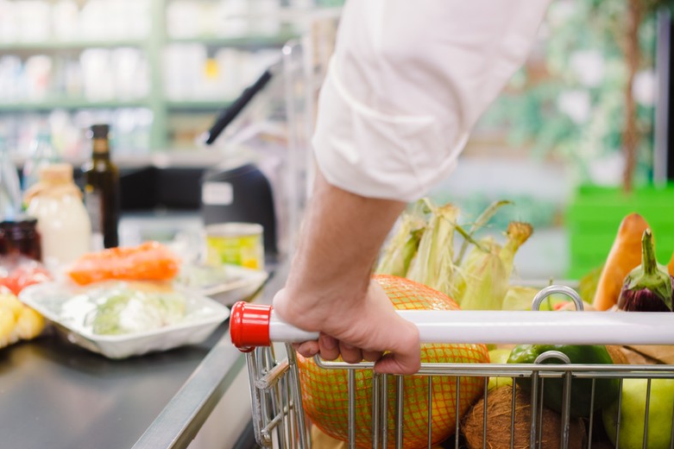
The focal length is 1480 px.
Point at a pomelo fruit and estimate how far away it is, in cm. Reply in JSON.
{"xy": [416, 388], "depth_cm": 135.0}
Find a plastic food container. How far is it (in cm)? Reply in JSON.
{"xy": [122, 343], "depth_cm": 160.3}
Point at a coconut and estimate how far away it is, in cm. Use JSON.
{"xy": [519, 435], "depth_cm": 132.5}
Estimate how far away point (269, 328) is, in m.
1.216
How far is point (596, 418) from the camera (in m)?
1.339
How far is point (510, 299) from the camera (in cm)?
153.6
